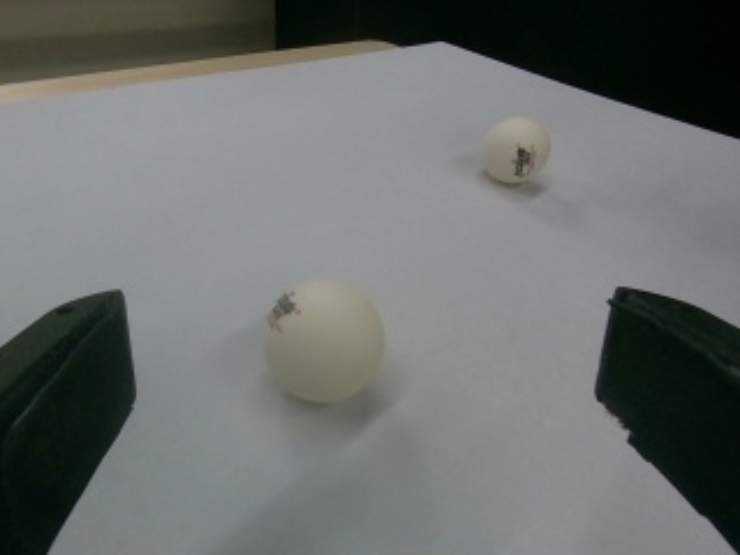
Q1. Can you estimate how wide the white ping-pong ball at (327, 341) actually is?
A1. 36 mm

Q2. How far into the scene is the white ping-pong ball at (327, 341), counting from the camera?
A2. 150 mm

